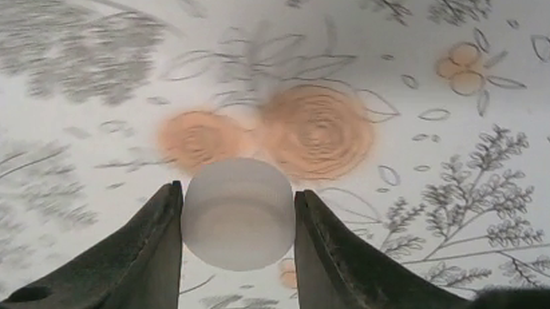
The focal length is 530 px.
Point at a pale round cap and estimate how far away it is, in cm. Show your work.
Pixel: (238, 225)
Edge pixels: (238, 158), (238, 270)
Apparent size = 270 − 158 = 112 px
Actual size ≈ 3.0 cm
Depth = focal length × actual size / apparent size = 530 × 3.0 / 112 = 14.2 cm
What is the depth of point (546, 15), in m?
0.150
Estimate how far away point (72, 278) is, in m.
0.082
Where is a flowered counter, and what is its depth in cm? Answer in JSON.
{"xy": [15, 12], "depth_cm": 17.7}
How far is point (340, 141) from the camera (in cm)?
18.2
